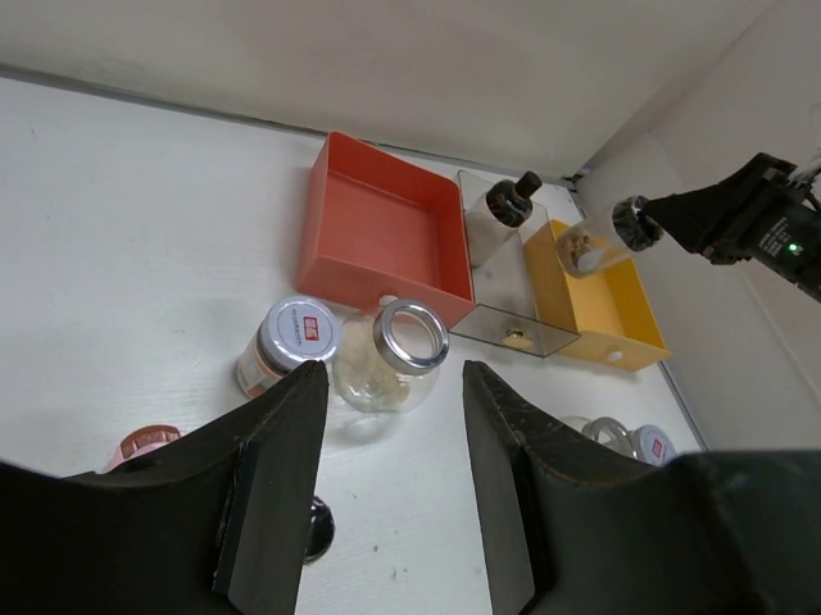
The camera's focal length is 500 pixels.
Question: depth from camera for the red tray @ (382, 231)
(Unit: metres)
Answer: I'd say 0.622 m.

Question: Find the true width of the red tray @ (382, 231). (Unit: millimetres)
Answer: Roughly 192 mm.

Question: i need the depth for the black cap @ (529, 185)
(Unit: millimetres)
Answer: The black cap @ (529, 185) sits about 585 mm away.

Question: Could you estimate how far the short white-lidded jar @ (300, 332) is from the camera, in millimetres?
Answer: Depth: 385 mm.

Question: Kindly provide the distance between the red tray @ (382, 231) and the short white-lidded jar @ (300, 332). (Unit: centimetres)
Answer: My estimate is 26.9 cm.

